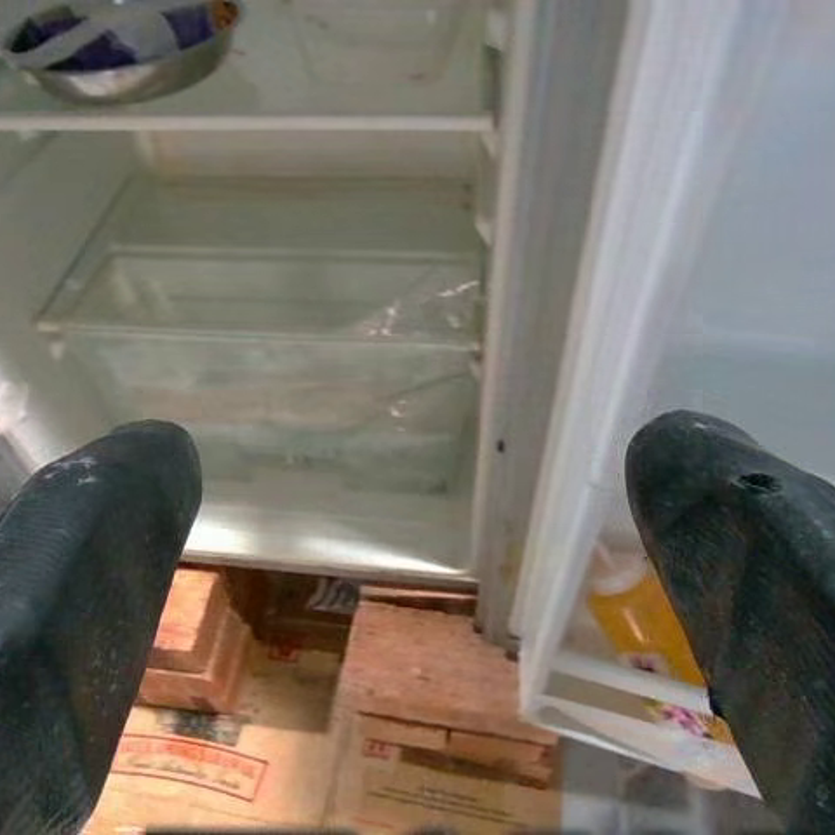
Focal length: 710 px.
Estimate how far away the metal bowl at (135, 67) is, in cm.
46.5
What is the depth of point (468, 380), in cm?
58.0
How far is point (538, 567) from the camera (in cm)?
41.8
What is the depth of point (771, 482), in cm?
7.4
